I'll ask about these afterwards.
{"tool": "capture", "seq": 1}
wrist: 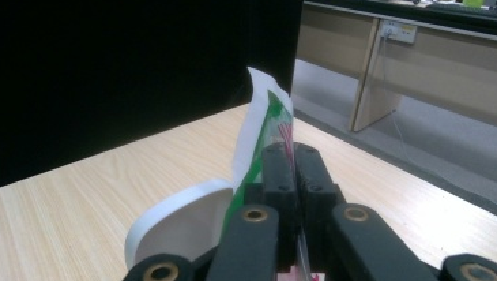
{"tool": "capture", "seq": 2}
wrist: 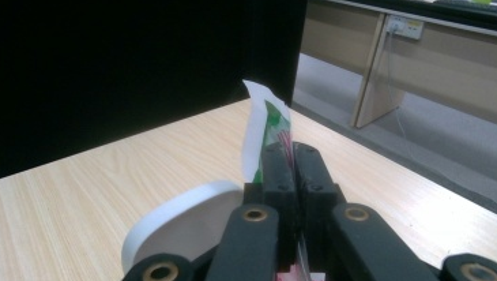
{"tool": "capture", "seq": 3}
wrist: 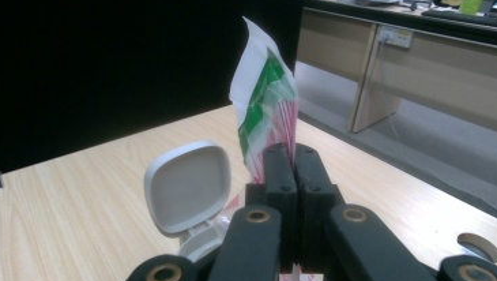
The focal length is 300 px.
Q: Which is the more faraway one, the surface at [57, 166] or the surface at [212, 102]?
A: The surface at [212, 102].
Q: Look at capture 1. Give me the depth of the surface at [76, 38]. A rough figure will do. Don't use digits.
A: Seventy-seven centimetres.
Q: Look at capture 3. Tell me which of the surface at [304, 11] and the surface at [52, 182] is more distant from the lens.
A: The surface at [304, 11].
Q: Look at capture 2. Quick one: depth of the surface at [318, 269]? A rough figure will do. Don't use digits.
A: Eight centimetres.
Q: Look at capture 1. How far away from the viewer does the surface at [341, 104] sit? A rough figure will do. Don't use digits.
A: Two hundred twenty-four centimetres.
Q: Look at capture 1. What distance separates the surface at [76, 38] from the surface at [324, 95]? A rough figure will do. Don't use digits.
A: One hundred ninety-six centimetres.
